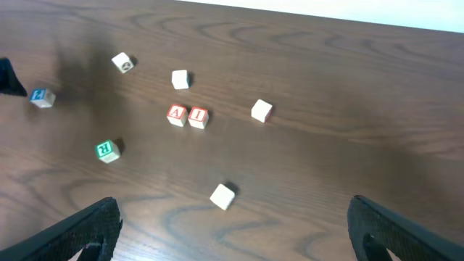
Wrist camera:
Aligning the TCP with the cube located at (199, 117) requires a shift to the left.
To line the gripper up with the block located at (177, 111), it needs to move 11 cm to the left.
Counting only the direction the gripper points, the block located at (177, 111) is ahead of the jaw tips by 38 cm.
From where the picture was taken, the cube located at (199, 117) is about 47 cm away.
